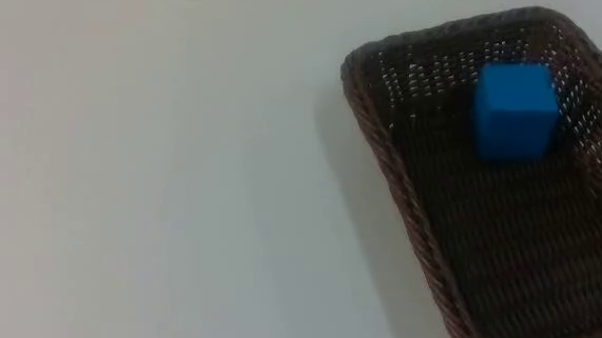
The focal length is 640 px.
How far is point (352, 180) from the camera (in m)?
0.51
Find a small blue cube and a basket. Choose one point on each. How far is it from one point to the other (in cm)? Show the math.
Small blue cube: at (517, 105), depth ≈ 46.2 cm
Basket: at (546, 256), depth ≈ 45.7 cm
Difference across the image ≈ 10.9 cm
Depth difference = 46.2 - 45.7 = 0.5 cm
Straight-line distance = √(difference across the image² + depth difference²) = √(10.9² + 0.5²) = 10.9 cm
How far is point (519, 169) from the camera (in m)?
0.50
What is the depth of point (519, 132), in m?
0.48
